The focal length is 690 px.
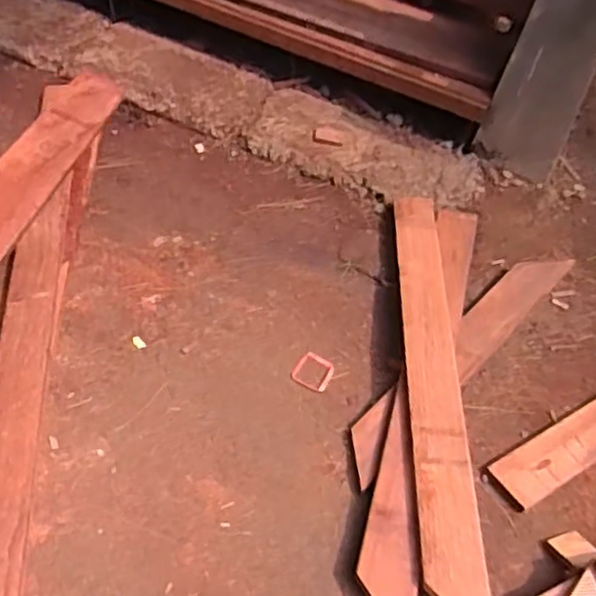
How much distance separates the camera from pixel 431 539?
962 mm

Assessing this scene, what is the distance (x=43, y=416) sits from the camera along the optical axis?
3.646 ft

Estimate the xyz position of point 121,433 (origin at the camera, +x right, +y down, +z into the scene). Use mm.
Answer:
(-295, 227, 1114)

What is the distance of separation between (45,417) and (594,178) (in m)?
1.351

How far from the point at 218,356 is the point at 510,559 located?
0.591 meters

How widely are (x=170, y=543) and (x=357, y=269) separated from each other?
681 mm

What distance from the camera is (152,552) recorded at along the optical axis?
0.978m

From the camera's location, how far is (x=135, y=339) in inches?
49.41

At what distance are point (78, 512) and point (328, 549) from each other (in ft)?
1.258

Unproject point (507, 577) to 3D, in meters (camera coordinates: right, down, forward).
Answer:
(0.314, 0.420, 1.015)

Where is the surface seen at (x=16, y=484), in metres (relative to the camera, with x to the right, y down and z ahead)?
(-0.416, 0.276, 0.969)

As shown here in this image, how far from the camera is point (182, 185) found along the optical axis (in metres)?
1.563

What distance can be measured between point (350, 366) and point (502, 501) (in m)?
0.350

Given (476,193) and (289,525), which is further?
(476,193)

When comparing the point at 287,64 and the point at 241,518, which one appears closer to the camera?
the point at 241,518

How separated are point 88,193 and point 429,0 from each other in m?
0.942

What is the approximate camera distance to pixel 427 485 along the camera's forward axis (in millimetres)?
1025

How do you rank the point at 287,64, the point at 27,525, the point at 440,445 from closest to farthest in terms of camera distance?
the point at 27,525, the point at 440,445, the point at 287,64

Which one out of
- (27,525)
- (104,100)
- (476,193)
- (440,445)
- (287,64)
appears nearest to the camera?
(27,525)

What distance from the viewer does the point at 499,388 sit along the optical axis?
1265 mm

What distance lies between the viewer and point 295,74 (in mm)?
1777

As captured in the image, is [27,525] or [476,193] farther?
[476,193]

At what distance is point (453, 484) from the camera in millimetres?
1017
